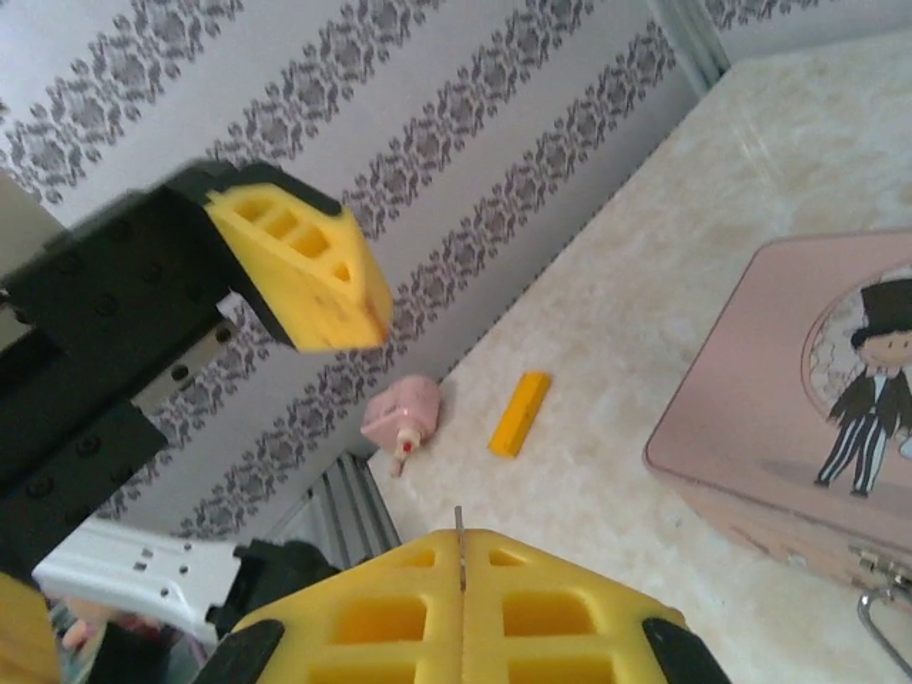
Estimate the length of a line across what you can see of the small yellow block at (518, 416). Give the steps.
Physical span ≈ 9.3 cm
Edges: (500, 455), (539, 372)
Span in the image = √((539 - 500)² + (455 - 372)²) = 92 px
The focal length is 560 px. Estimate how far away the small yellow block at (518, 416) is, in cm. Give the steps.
Distance = focal length · physical span / span in the image = 560 · 9.3 / 92 = 56.6 cm
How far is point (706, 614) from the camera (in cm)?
32.9
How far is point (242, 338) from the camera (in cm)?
67.9
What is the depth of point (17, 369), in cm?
15.9
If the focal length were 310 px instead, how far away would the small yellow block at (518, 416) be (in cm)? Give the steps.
Distance = focal length · physical span / span in the image = 310 · 9.3 / 92 = 31.3 cm
